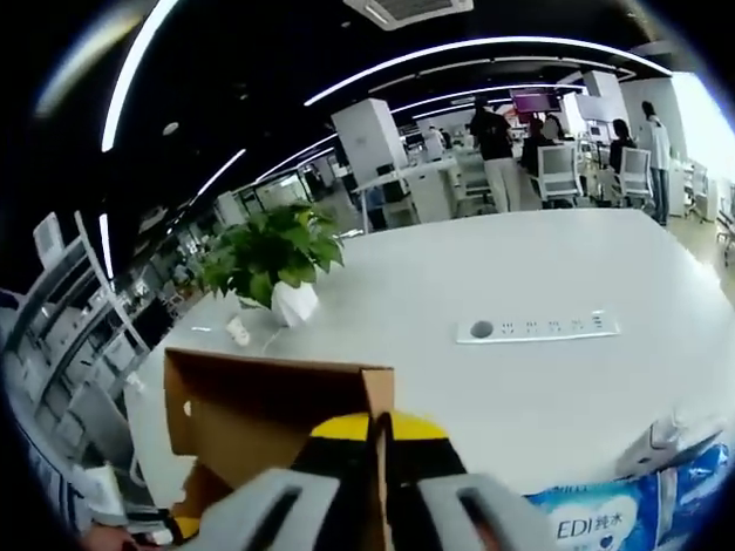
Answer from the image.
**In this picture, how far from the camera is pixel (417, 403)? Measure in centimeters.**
31.4 centimeters or so.

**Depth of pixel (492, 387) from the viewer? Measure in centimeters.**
It's 28.5 centimeters away.

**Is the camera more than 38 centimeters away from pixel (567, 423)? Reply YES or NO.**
NO.

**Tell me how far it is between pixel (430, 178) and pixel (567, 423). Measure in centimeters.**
Just about 296.4 centimeters.

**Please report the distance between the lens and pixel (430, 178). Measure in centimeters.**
About 276.8 centimeters from the camera.

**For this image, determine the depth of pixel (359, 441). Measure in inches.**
Estimated at 3.1 inches.

